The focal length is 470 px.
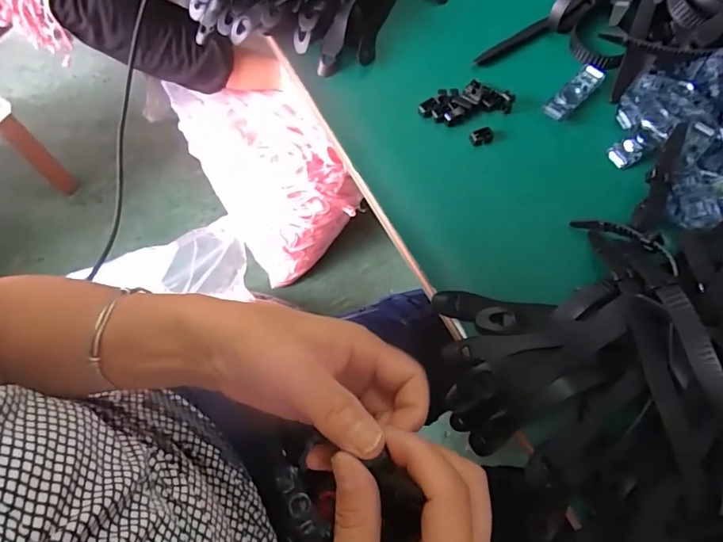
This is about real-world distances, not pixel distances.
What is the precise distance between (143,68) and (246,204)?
1.105ft

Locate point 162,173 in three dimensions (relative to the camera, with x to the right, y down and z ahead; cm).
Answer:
(-52.4, -25.6, 123.4)

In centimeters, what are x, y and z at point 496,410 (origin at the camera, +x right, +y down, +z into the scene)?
(8.4, 8.6, 28.9)

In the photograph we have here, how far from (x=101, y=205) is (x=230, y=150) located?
19.65 inches

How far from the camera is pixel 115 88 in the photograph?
1459mm

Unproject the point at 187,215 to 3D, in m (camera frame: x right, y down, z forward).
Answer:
(-0.446, -0.141, 1.198)

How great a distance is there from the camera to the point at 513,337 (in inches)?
11.53

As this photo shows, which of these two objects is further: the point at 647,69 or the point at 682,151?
the point at 647,69

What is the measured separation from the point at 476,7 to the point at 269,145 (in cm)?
58.7

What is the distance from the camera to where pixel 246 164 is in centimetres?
93.8

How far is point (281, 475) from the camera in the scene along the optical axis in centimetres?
38.8

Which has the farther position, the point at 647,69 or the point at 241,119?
the point at 241,119

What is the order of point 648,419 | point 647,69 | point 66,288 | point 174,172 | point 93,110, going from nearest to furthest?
point 648,419 → point 66,288 → point 647,69 → point 174,172 → point 93,110

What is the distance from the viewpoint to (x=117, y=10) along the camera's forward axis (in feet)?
2.927

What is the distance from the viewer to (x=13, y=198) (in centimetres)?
123.8

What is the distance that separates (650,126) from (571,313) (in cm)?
15.9

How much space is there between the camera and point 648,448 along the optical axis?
10.47 inches

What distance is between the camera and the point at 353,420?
21.0 centimetres

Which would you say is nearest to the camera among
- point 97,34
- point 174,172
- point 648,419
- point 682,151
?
point 648,419

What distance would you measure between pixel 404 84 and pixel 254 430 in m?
0.315

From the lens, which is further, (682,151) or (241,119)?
(241,119)

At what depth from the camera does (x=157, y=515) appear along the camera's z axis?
269 millimetres

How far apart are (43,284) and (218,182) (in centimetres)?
70.2
